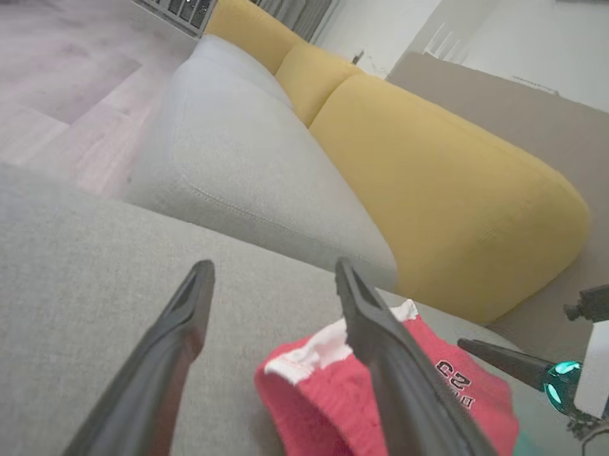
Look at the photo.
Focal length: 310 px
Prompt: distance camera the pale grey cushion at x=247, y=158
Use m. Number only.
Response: 0.596

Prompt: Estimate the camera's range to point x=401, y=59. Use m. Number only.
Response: 1.771

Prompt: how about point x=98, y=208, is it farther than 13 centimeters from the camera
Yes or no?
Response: yes

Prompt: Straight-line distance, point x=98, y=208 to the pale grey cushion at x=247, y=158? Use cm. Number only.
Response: 36.9

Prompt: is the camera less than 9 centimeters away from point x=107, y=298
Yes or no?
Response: no

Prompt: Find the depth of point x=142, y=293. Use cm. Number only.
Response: 20.7

